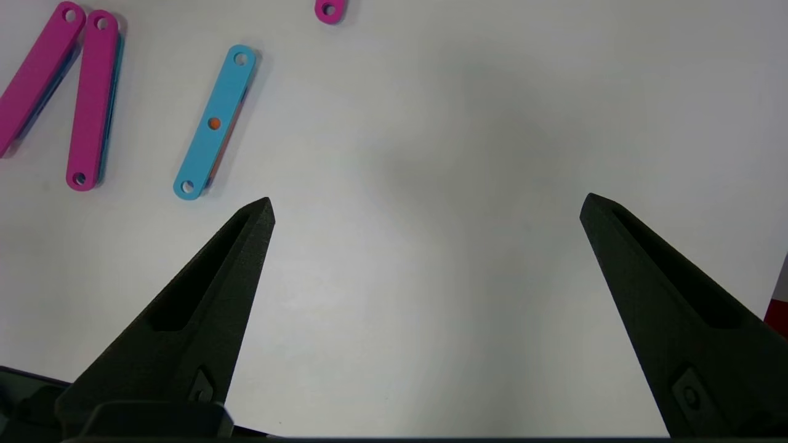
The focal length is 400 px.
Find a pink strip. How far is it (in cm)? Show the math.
Pixel: (100, 51)
Endpoints: (77, 98), (109, 103)
Apparent size = √((109 - 77)² + (103 - 98)²) = 32 px
Actual size ≈ 2.3 cm
Depth = focal length · actual size / apparent size = 400 · 2.3 / 32 = 28.7 cm
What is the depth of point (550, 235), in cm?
31.5
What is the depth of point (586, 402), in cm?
32.4
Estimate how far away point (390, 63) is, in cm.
30.3
